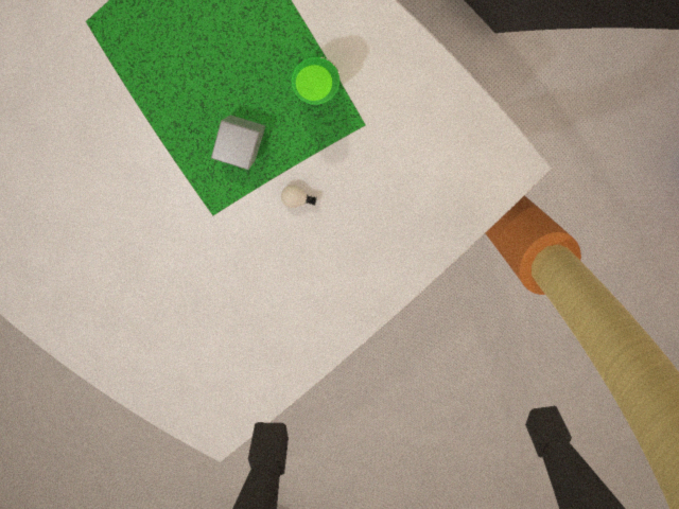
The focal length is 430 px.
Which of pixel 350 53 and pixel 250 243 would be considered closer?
pixel 350 53

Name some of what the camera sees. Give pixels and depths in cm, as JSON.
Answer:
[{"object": "cube", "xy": [238, 141], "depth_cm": 41.2}, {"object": "bulb", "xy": [296, 197], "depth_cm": 45.7}, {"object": "bottle", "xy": [315, 81], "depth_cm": 33.6}]

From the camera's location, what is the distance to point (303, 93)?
0.341 metres

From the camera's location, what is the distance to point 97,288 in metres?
0.534

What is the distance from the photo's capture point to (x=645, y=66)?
110.3cm

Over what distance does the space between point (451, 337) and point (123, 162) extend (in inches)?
53.62

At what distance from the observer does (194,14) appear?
38.9cm

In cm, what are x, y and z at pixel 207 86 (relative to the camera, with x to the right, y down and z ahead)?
(-14.2, -17.9, 42.4)

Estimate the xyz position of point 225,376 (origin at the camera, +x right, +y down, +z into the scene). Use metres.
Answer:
(-0.167, 0.178, 0.600)

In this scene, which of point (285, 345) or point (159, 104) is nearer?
point (159, 104)

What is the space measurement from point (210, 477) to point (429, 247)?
6.616 ft

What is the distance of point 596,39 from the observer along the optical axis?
42.48 inches

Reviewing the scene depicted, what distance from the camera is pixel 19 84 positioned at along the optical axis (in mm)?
407

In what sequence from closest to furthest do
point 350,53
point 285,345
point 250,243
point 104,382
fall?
point 350,53, point 250,243, point 285,345, point 104,382

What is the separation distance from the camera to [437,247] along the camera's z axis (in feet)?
1.676

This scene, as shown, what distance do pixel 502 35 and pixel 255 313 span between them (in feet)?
3.523

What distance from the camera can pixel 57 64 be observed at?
15.79 inches

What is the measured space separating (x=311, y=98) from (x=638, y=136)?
4.589ft
